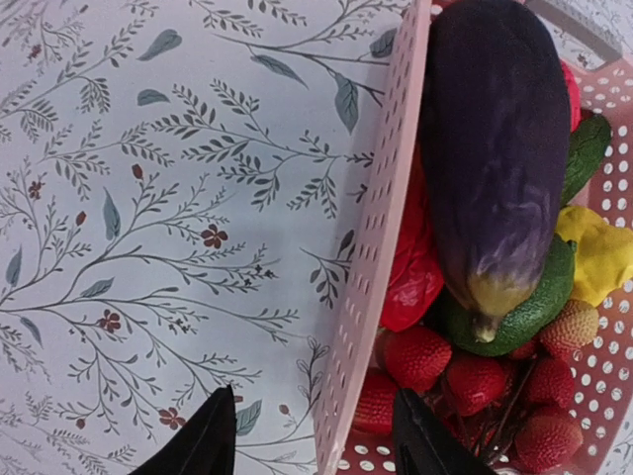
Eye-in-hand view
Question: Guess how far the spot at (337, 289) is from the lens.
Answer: approx. 19.7 centimetres

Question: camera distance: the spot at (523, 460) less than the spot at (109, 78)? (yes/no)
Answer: yes

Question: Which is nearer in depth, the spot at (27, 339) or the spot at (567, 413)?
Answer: the spot at (567, 413)

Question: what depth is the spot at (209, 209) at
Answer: approx. 19.0 centimetres

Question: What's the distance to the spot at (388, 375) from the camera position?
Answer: approx. 17.8 centimetres

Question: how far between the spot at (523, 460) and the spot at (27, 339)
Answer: approx. 32.8 centimetres

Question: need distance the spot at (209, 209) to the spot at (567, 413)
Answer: approx. 23.2 centimetres

